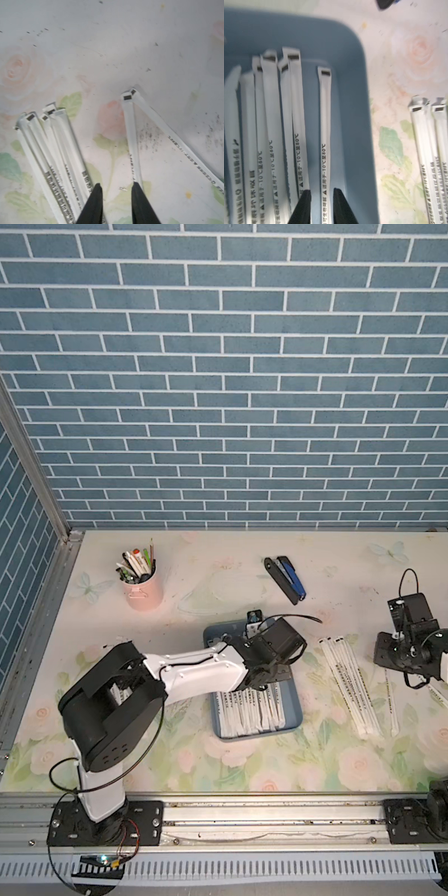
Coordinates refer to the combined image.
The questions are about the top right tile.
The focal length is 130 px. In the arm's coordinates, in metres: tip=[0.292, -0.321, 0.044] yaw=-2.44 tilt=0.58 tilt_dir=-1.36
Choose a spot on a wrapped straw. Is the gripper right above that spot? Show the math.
Wrapped straw: pixel (324, 126)
Going straight down, the gripper lands at: (312, 175)
Gap right in the image ~ 0.013 m
Gap up in the image ~ 0.045 m
Image right, in the arm's axes = (cos(yaw), sin(yaw)) = (cos(-2.44), sin(-2.44)) = (-0.764, -0.645)
Image up, in the arm's axes = (-sin(yaw), cos(yaw)) = (0.645, -0.764)
Move = gap right * image right + gap up * image up = 0.013 * (-0.764, -0.645) + 0.045 * (0.645, -0.764) = (0.019, -0.043) m
New position = tip + move = (0.292, -0.321) + (0.019, -0.043) = (0.311, -0.364) m
Distance to move = sqrt(0.019**2 + (-0.043)**2) = 0.047 m
Lined up (within 0.02 m)? 0.047 >= 0.02, so no
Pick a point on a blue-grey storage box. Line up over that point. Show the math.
Blue-grey storage box: pixel (282, 31)
Going straight down, the gripper lands at: (312, 175)
Gap right in the image ~ -0.029 m
Gap up in the image ~ 0.112 m
Image right, in the arm's axes = (cos(yaw), sin(yaw)) = (cos(-2.44), sin(-2.44)) = (-0.764, -0.645)
Image up, in the arm's axes = (-sin(yaw), cos(yaw)) = (0.645, -0.764)
Move = gap right * image right + gap up * image up = -0.029 * (-0.764, -0.645) + 0.112 * (0.645, -0.764) = (0.094, -0.067) m
New position = tip + move = (0.292, -0.321) + (0.094, -0.067) = (0.386, -0.388) m
Distance to move = sqrt(0.094**2 + (-0.067)**2) = 0.115 m
Already lined up (within 0.02 m)? 0.115 >= 0.02, so no
